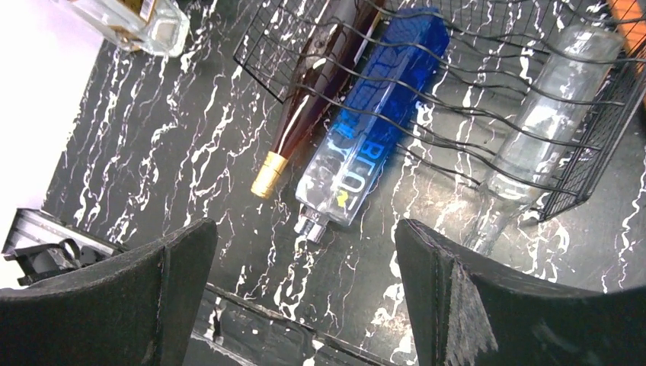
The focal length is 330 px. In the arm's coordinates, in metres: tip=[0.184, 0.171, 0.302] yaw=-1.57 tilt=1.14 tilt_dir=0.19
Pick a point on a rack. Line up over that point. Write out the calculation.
Rack: at (503, 32)
Going straight down, the gripper lands at: (400, 250)
Offset right in the image ≈ 0.149 m
Offset up in the image ≈ 0.273 m
Image right, in the arm's axes = (cos(yaw), sin(yaw)) = (cos(-1.57), sin(-1.57)) = (0.001, -1.000)
Image up, in the arm's axes = (-sin(yaw), cos(yaw)) = (1.000, 0.001)
Move = offset right × image right + offset up × image up = 0.149 × (0.001, -1.000) + 0.273 × (1.000, 0.001) = (0.273, -0.149) m
New position = tip + move = (0.184, 0.171) + (0.273, -0.149) = (0.457, 0.022) m
Length of the move = √(0.273² + (-0.149)²) = 0.311 m
Lined up before the move (within 0.02 m)? 0.311 ≥ 0.02, so no
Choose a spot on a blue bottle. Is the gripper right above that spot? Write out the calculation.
Blue bottle: at (359, 141)
Going straight down, the gripper lands at: (400, 250)
Offset right in the image ≈ -0.030 m
Offset up in the image ≈ 0.124 m
Image right, in the arm's axes = (cos(yaw), sin(yaw)) = (cos(-1.57), sin(-1.57)) = (0.001, -1.000)
Image up, in the arm's axes = (-sin(yaw), cos(yaw)) = (1.000, 0.001)
Move = offset right × image right + offset up × image up = -0.030 × (0.001, -1.000) + 0.124 × (1.000, 0.001) = (0.124, 0.030) m
New position = tip + move = (0.184, 0.171) + (0.124, 0.030) = (0.308, 0.201) m
Length of the move = √(0.124² + 0.030²) = 0.128 m
Lined up (within 0.02 m)? 0.128 ≥ 0.02, so no
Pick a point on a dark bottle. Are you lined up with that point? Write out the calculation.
Dark bottle: at (335, 42)
Going straight down, the gripper lands at: (400, 250)
Offset right in the image ≈ -0.055 m
Offset up in the image ≈ 0.259 m
Image right, in the arm's axes = (cos(yaw), sin(yaw)) = (cos(-1.57), sin(-1.57)) = (0.001, -1.000)
Image up, in the arm's axes = (-sin(yaw), cos(yaw)) = (1.000, 0.001)
Move = offset right × image right + offset up × image up = -0.055 × (0.001, -1.000) + 0.259 × (1.000, 0.001) = (0.259, 0.055) m
New position = tip + move = (0.184, 0.171) + (0.259, 0.055) = (0.443, 0.226) m
Length of the move = √(0.259² + 0.055²) = 0.265 m
Lined up (within 0.02 m)? 0.265 ≥ 0.02, so no
